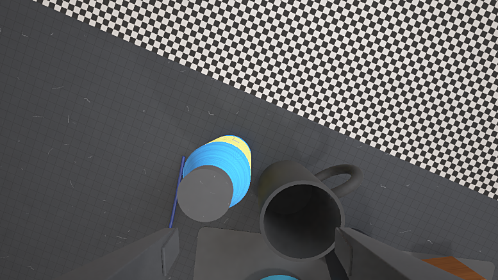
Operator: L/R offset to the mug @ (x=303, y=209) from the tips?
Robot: Right 5 centimeters.
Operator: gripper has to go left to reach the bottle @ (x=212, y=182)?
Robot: Yes.
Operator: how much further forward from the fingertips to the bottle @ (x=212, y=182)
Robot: 3 centimeters.
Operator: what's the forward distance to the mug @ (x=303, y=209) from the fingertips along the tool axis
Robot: 18 centimeters.
